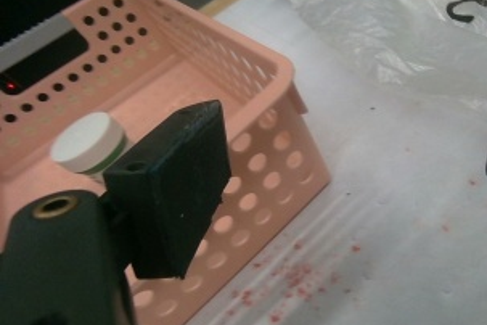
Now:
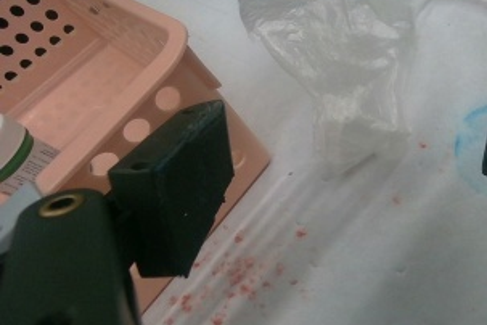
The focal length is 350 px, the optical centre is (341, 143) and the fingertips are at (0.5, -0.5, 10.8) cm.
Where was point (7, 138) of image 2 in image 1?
[108, 137]
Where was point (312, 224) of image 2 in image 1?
[366, 241]
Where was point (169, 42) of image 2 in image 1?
[278, 76]
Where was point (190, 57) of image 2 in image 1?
[292, 89]
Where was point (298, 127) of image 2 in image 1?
[357, 153]
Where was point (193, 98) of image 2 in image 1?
[285, 123]
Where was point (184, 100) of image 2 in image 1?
[277, 124]
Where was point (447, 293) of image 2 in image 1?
out of view
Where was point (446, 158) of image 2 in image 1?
out of view
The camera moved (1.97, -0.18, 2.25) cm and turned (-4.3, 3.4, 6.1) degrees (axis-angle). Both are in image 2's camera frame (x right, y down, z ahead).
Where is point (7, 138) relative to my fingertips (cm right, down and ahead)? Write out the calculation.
In image 1: (108, 137)
Lens distortion: small
With the camera's turn undone = (108, 137) rotated by (4.3, -3.4, -6.1) degrees = (76, 137)
Shift in x = 76 - 7 = 69 px
Pixels from centre = 76 - 341 = -265 px
Depth = (focal length * move right - pixels from centre * move ahead) / shift = (350 * 1.97 - (-265) * 2.25) / 69 = (689.5 - (-596.25)) / 69 = 1285.75 / 69 = 18.6 cm
Right of the camera ≈ -17.9 cm
Down from the camera ≈ -0.3 cm
From the fingertips = (right, down, depth) - fingertips = (-17.9, -0.3, 18.6) - (0.5, -0.5, 10.8) = (-18.4, 0.2, 7.8) cm
Is that point where the fingertips would close? no
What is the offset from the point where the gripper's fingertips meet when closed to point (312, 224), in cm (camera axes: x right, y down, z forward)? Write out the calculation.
In image 1: (366, 241)
Lens distortion: small
With the camera's turn undone = (366, 241) rotated by (4.3, -3.4, -6.1) degrees = (354, 211)
Shift in x = 354 - 312 = 42 px
Pixels from centre = 354 - 341 = 13 px
Depth = (focal length * move right - pixels from centre * move ahead) / shift = (350 * 1.97 - 13 * 2.25) / 42 = (689.5 - 29.25) / 42 = 660.25 / 42 = 15.7 cm
Right of the camera = (x - centre x) * depth / focal length = (312 - 341) * 15.7 / 350 = -1.3 cm
Down from the camera = (y - centre y) * depth / focal length = (224 - 143) * 15.7 / 350 = 3.6 cm
From the fingertips = (right, down, depth) - fingertips = (-1.3, 3.6, 15.7) - (0.5, -0.5, 10.8) = (-1.8, 4.1, 4.9) cm
Is that point where the fingertips would close? no
